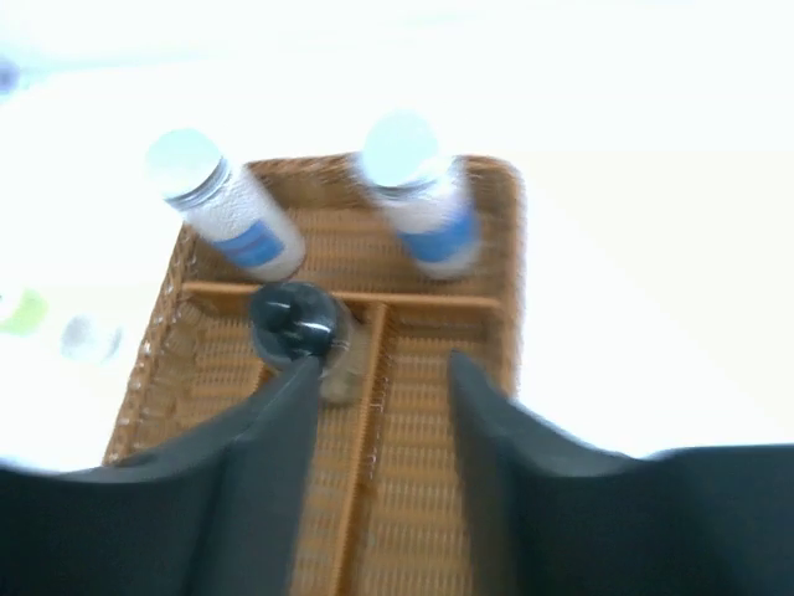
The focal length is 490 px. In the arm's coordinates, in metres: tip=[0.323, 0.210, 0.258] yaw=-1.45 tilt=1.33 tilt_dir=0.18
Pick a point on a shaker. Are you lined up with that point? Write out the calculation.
Shaker: at (295, 325)
Going straight down, the gripper lands at: (463, 465)
Error right in the picture ≈ -0.080 m
Error up in the picture ≈ 0.065 m
Picture right, in the arm's axes = (cos(yaw), sin(yaw)) = (cos(-1.45), sin(-1.45)) = (0.121, -0.993)
Picture up, in the arm's axes = (-sin(yaw), cos(yaw)) = (0.993, 0.121)
Move = error right * picture right + error up * picture up = -0.080 * (0.121, -0.993) + 0.065 * (0.993, 0.121) = (0.055, 0.087) m
Goal = tip + move = (0.323, 0.210) + (0.055, 0.087) = (0.378, 0.297) m
Distance to move = sqrt(0.055^2 + 0.087^2) = 0.103 m
Lined up (within 0.02 m)? 0.103 >= 0.02, so no
